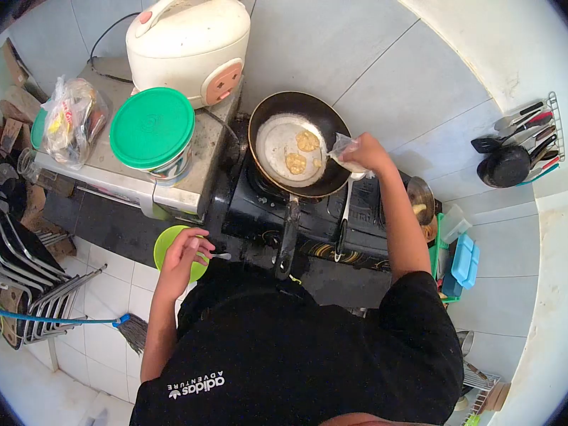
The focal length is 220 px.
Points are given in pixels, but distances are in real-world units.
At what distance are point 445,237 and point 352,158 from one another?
769mm

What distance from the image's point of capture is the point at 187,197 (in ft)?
1.169

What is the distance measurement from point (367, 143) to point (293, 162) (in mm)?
200

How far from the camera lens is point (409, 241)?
36.7cm

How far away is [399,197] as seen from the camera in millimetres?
381

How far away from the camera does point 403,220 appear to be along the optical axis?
0.373 meters

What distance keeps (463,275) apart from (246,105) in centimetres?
112.0

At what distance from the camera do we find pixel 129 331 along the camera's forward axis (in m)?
1.066

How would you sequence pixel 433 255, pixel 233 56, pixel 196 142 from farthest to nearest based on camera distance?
pixel 433 255 > pixel 196 142 > pixel 233 56

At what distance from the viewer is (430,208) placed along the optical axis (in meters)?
0.679

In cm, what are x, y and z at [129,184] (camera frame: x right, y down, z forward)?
(-28.4, -5.2, 32.5)

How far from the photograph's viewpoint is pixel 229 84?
1.043 feet

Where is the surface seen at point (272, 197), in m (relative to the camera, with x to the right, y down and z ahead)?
(-0.030, -0.039, 0.558)

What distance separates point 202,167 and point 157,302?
10.42 inches

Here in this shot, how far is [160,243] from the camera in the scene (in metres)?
0.508

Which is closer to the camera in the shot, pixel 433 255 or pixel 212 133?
pixel 212 133

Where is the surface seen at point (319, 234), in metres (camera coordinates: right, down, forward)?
(0.103, 0.063, 0.626)

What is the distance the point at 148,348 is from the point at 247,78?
0.715 m

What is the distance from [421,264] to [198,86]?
0.506 meters

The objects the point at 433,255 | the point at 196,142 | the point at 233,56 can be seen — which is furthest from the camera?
the point at 433,255

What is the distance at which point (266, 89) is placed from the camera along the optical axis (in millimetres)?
577

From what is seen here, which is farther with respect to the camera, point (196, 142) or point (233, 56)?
point (196, 142)
